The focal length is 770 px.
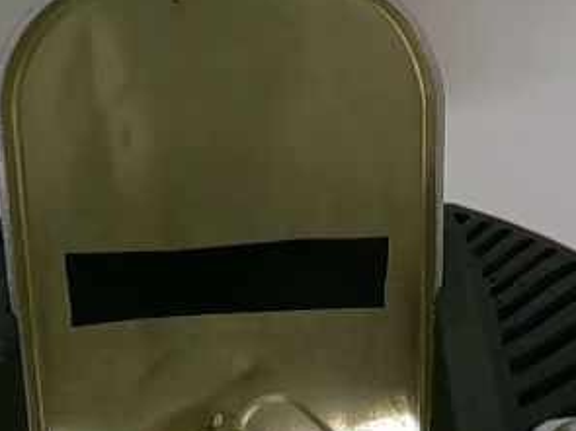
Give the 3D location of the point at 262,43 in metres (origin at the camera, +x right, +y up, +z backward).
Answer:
(-0.003, 0.022, -0.096)

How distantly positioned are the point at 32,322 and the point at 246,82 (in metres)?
0.041

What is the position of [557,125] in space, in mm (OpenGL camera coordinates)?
(67, 23, -190)

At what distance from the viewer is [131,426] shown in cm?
10.1

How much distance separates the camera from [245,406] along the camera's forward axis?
0.102 metres

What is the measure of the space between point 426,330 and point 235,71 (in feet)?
0.139

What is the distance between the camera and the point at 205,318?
0.100m

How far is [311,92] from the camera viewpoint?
97 millimetres

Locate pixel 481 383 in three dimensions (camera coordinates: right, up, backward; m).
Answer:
(0.021, -0.018, -0.082)

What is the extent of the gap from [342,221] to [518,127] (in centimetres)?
10.5

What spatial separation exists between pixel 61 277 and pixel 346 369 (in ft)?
0.127

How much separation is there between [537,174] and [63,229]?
132 millimetres

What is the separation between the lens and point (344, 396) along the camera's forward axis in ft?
0.339

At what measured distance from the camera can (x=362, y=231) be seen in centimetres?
10.0

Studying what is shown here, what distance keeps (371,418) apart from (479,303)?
0.074 ft

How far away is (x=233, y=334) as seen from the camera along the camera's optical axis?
0.101 metres

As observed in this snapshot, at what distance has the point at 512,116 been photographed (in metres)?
0.189

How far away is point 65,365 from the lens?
9.9 centimetres
